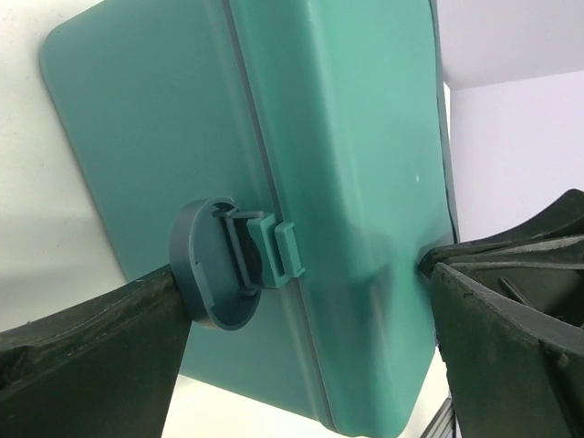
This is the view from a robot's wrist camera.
**depth of the point at (18,105) relative to the point at (317,311), how much more
Reply in plain English.**
The additional distance from the camera to the point at (18,105), beyond the point at (317,311), is 3.7 centimeters.

**i need the depth for the point at (252,118)
Reply in plain English.**
The range from the camera to the point at (252,118) is 13.9 centimeters.

**Distance of the point at (181,420) from the lens? Reply in plain English.**
The point at (181,420) has a depth from the camera of 26.5 centimeters.

**Depth estimate for the point at (306,242), please. Reply in plain English.**
The camera is separated from the point at (306,242) by 14.5 centimeters.

**Which one is farther, camera-wise: the point at (417,25) or the point at (494,206)? Reply in plain English.**
Of the point at (417,25) and the point at (494,206), the one with the larger depth is the point at (494,206).

**Please determine how far apart the point at (317,311) and the point at (252,118) are. Reply in plain English.**
The actual distance between the point at (317,311) and the point at (252,118) is close to 7.7 centimeters.

**Estimate the distance that separates the point at (417,25) and the point at (181,420). Reply in plain English.**
Going straight from the point at (417,25) to the point at (181,420) covers 27.6 centimeters.

